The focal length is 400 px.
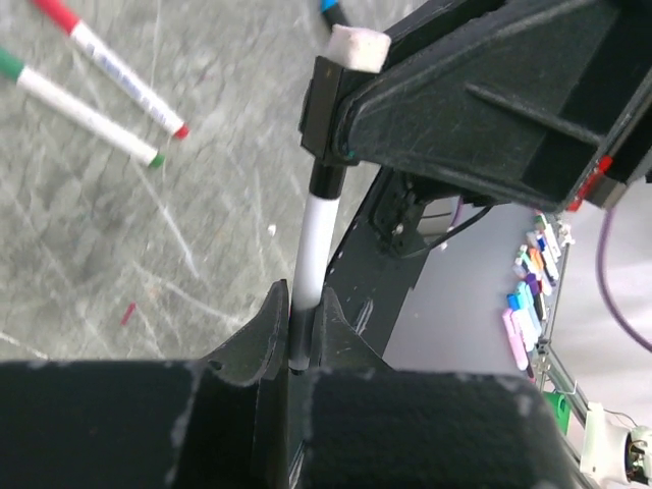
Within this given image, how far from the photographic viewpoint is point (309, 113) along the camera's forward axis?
9.6 cm

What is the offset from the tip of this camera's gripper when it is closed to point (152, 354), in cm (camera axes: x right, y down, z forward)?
(-11.6, 5.8, 13.2)

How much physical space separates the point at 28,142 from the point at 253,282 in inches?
7.20

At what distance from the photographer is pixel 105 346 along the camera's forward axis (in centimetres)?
26.1

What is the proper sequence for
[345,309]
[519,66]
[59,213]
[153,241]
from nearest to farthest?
[519,66] < [59,213] < [153,241] < [345,309]

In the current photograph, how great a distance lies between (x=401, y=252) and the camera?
0.467 m

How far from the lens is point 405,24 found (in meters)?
0.103

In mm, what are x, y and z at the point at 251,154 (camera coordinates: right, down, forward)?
(-64, -81, 348)

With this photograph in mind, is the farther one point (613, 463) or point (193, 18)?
point (613, 463)

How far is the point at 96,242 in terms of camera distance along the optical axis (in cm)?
26.2

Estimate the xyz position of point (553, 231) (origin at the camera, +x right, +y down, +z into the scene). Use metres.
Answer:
(0.481, -0.032, 0.830)

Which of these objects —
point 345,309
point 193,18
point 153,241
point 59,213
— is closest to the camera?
point 59,213

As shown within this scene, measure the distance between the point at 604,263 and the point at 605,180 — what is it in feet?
3.520

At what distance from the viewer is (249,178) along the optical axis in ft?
1.134

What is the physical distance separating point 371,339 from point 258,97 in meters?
0.268

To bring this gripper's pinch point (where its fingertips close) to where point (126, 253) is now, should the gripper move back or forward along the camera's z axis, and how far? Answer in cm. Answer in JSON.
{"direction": "forward", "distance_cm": 12.5}

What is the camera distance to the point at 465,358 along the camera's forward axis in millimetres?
563

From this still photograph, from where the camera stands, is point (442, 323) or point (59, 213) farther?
point (442, 323)

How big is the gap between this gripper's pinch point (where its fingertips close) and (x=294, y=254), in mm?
226

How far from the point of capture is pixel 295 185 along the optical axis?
14.95 inches

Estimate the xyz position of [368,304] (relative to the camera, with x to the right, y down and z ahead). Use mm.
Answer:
(47, 61, 429)

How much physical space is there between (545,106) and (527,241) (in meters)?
0.700

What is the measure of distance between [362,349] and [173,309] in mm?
239

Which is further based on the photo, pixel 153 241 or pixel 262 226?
pixel 262 226

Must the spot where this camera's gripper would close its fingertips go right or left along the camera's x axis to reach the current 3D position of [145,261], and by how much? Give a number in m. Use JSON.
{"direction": "left", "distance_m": 0.122}

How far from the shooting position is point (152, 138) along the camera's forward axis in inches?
11.48

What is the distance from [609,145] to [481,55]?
5.4 cm
